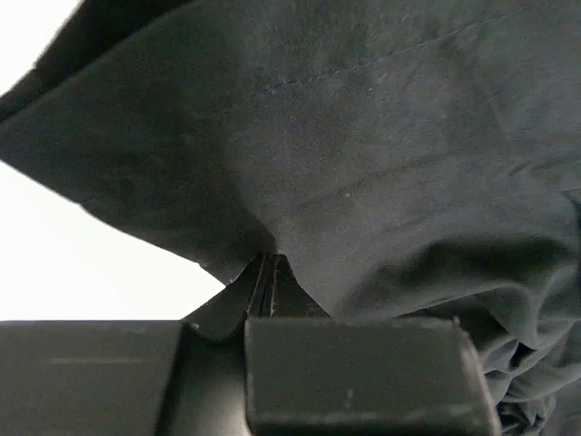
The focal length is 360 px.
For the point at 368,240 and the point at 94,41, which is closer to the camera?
the point at 94,41

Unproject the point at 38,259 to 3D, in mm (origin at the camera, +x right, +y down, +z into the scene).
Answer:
(-99, 15, 142)

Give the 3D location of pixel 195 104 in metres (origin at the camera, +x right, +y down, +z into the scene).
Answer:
(-0.021, -0.028, 0.086)

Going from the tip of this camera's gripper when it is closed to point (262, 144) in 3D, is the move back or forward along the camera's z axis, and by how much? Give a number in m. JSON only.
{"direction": "back", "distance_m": 0.046}

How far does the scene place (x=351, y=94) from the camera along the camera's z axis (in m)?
0.094

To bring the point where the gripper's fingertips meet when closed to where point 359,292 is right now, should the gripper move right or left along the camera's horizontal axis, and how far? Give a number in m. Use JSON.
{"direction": "right", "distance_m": 0.046}

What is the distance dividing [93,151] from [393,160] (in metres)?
0.091

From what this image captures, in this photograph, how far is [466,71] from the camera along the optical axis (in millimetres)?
96

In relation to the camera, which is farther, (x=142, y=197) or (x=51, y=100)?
(x=142, y=197)

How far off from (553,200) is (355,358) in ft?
0.543

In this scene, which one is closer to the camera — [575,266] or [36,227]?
[36,227]

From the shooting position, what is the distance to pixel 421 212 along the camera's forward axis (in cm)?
15.4

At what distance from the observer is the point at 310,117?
9.9cm

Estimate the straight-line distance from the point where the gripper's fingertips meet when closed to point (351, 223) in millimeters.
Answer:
38

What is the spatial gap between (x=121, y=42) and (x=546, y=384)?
0.362 metres

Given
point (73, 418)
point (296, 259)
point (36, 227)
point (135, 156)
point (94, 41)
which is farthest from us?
point (296, 259)

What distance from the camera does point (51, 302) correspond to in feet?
0.547

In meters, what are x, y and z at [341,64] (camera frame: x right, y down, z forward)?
(0.014, -0.038, 0.086)

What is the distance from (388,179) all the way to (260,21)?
78 millimetres

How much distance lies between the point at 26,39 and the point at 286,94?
6.1 centimetres

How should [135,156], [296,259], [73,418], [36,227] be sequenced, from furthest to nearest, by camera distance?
[296,259] > [36,227] > [135,156] > [73,418]

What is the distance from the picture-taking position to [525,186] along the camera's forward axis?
0.469 feet

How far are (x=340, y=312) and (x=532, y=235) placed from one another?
10.1 centimetres

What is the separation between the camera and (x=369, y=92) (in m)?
0.095

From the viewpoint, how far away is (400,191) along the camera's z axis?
0.453ft

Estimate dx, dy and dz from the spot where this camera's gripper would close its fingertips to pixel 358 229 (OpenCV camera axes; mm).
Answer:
(38, -13, 7)

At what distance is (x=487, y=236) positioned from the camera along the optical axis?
0.541 feet
